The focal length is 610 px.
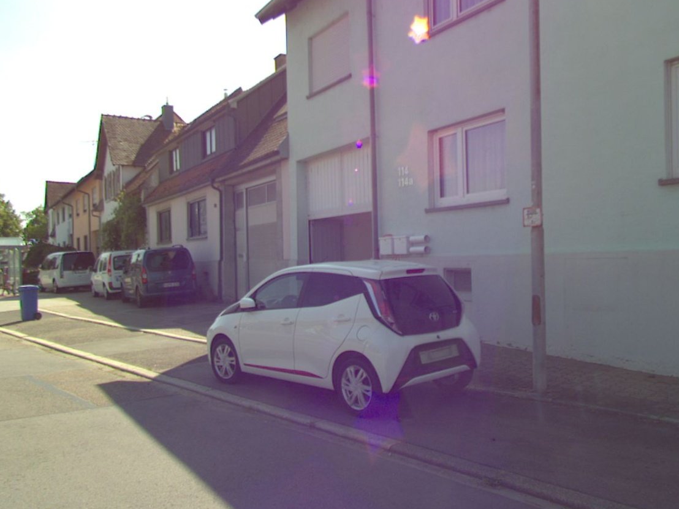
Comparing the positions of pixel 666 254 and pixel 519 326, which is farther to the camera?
pixel 519 326

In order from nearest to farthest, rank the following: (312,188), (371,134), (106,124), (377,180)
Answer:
(377,180)
(371,134)
(312,188)
(106,124)

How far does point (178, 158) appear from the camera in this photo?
25.5 meters

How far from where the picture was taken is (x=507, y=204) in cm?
891

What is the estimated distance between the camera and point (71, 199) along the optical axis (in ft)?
159

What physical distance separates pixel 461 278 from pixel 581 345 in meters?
2.25

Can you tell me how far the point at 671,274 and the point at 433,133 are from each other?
15.4 feet

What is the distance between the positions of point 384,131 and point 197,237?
37.7 feet

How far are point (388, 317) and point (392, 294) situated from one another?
10.1 inches

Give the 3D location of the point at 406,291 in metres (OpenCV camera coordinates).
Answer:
(0.64, 0.35, 5.84)

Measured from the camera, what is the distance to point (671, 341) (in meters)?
6.87

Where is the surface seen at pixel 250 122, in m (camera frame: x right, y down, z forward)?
(-2.83, -4.08, 19.39)

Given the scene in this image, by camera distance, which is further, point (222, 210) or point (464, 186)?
point (222, 210)

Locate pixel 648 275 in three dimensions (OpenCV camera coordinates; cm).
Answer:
(355, 24, 705)

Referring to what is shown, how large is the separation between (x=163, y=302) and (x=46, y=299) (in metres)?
6.13

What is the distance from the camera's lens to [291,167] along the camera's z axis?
1478 cm

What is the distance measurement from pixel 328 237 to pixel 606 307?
8293 millimetres

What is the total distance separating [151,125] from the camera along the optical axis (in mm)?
34436

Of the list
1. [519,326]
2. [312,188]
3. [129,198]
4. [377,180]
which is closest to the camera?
[519,326]

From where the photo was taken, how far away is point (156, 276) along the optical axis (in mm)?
18500

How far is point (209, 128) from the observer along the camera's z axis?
23713 mm

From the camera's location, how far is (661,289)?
6.92 metres

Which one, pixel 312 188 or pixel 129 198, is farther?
pixel 129 198
